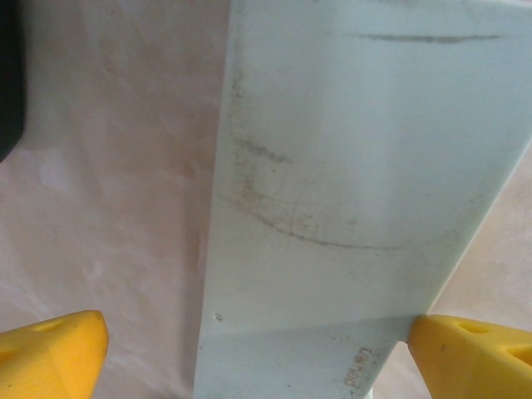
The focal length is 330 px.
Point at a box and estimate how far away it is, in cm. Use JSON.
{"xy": [357, 166], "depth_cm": 8.4}
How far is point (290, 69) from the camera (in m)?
0.078
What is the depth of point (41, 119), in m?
0.123
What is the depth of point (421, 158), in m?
0.079
